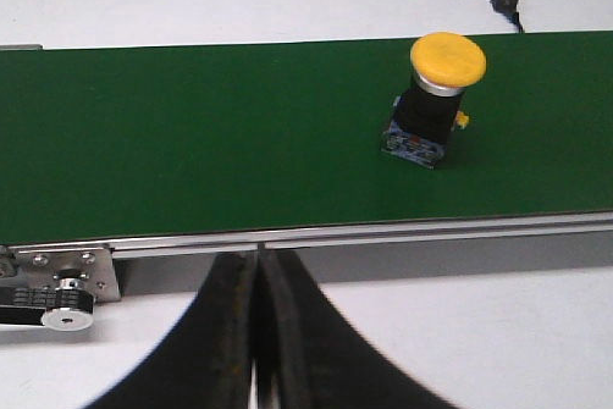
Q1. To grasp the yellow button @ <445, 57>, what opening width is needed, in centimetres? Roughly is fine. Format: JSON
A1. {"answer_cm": 4}

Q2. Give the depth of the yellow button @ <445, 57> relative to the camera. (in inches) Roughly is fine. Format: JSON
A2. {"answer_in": 12}

